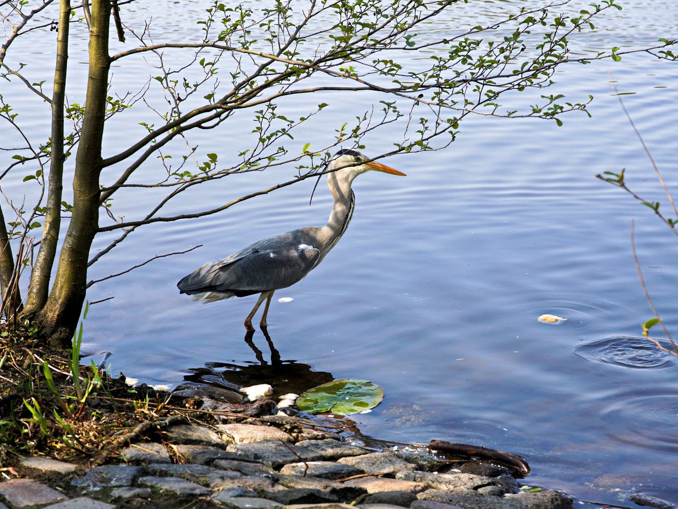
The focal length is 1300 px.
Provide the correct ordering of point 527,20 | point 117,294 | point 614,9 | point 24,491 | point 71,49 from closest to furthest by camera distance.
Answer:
point 24,491
point 527,20
point 117,294
point 71,49
point 614,9

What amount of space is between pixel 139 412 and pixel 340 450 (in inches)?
45.3

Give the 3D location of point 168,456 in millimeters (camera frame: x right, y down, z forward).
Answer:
(-736, 872, 5604)

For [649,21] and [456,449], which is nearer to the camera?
[456,449]

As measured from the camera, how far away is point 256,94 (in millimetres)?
7481

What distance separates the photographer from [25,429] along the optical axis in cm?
552

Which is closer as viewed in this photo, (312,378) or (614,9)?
(312,378)

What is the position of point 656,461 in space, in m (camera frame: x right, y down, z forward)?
(1.86, 1.21, 7.62)

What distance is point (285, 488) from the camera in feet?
16.9

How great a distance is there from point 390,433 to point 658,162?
10956 mm

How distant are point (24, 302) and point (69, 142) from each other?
140cm

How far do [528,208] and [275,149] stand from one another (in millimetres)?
4720

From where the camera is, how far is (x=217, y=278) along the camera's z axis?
1183 centimetres

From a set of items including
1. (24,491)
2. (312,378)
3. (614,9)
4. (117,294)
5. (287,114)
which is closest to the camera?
(24,491)

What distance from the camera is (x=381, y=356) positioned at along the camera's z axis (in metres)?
10.6

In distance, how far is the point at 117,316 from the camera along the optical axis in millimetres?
12220

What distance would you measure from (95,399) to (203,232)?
379 inches

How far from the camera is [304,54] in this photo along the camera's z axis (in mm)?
26464

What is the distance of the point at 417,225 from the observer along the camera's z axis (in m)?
16.2

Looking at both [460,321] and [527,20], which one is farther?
[460,321]

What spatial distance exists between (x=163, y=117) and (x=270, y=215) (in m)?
9.69

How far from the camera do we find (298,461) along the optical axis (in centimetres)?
624

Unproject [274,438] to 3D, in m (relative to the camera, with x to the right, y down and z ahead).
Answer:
(-0.34, 0.98, 6.91)
